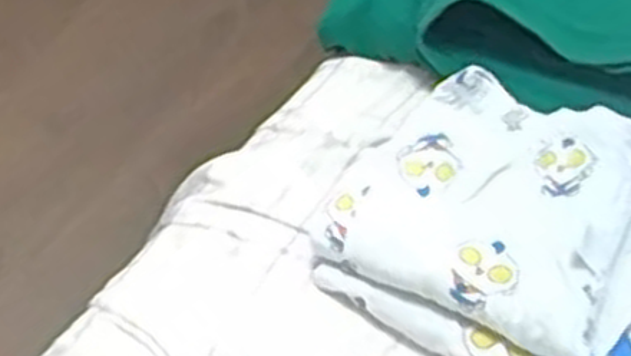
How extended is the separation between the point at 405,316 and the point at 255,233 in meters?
0.104

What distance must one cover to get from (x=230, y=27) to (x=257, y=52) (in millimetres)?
67

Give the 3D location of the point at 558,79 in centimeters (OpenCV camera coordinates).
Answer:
(14.9, -6.2, 66.9)

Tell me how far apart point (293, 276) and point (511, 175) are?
133 millimetres

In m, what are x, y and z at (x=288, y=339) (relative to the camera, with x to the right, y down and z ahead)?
(-0.016, 0.087, 0.571)

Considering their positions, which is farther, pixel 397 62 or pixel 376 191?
pixel 397 62

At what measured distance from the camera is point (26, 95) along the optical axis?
1.326 metres

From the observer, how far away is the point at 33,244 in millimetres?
1189

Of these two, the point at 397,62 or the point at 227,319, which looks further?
the point at 397,62

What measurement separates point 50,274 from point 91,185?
0.127 metres

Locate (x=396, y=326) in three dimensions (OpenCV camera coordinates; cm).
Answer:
(4.1, 7.8, 57.2)

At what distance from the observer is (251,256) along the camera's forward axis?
60.5 centimetres

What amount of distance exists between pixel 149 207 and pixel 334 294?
2.196 ft

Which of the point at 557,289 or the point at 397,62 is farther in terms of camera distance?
the point at 397,62

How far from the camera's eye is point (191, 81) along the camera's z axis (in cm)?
138.0

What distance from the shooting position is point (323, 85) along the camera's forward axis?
0.702 metres

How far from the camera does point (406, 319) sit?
568 millimetres

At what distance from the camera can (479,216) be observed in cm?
57.2

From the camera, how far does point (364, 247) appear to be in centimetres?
56.9

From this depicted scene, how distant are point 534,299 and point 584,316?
24mm

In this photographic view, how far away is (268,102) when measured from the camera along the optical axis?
4.357 ft
